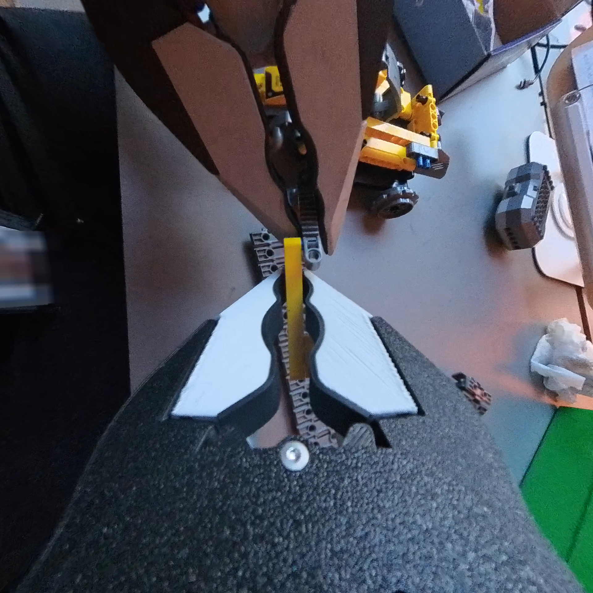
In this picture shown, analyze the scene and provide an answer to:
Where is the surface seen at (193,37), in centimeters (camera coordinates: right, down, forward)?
(-3.2, -8.0, 7.7)

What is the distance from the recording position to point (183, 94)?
85mm

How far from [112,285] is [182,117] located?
0.187 meters

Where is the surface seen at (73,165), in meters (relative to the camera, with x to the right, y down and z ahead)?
(-0.196, -0.115, 0.218)

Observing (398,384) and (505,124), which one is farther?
(505,124)

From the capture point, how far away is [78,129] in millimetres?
220

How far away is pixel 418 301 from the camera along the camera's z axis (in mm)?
245

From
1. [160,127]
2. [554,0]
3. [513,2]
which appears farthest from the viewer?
[513,2]

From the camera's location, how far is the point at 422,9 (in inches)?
10.13

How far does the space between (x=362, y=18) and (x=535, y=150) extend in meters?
0.447

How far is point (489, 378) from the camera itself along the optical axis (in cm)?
27.1

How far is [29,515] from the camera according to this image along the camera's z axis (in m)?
0.185

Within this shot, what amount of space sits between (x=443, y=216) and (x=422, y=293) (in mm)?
95

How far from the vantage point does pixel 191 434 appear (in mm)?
59

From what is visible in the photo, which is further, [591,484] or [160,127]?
[591,484]

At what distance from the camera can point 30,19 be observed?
0.212m

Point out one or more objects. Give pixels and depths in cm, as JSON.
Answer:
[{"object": "flat yellow strip", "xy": [294, 308], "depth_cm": 11.7}, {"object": "grey tread belt", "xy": [300, 407], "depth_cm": 18.1}, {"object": "yellow toy vehicle", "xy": [401, 141], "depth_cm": 19.0}]

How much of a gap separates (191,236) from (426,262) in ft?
0.732
